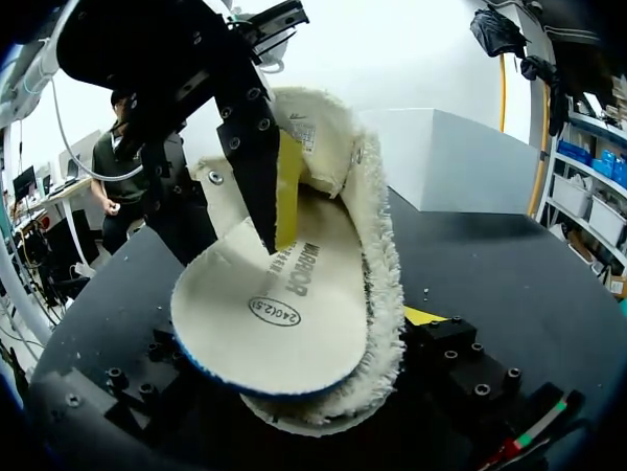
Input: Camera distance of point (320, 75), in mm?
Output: 1149 mm
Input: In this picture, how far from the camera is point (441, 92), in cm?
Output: 113.0 cm
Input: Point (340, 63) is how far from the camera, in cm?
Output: 109.6 cm
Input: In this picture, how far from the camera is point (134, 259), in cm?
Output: 17.1 cm
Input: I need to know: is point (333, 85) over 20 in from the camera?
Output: yep
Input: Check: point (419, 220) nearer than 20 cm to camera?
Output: nope
